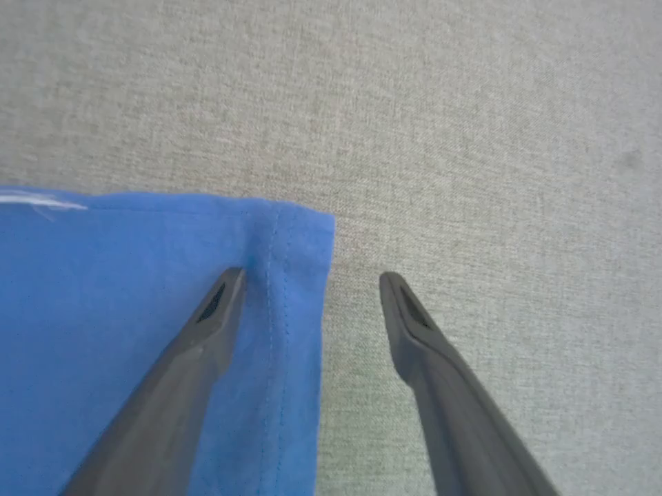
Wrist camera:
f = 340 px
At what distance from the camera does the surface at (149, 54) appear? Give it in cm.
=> ~10.4 cm.
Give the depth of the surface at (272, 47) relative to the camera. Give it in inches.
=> ~4.6 in.
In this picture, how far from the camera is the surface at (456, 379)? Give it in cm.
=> ~7.1 cm.
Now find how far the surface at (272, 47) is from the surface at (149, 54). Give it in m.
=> ~0.041 m.
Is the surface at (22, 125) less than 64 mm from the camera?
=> No.
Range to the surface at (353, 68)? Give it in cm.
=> ~12.7 cm.
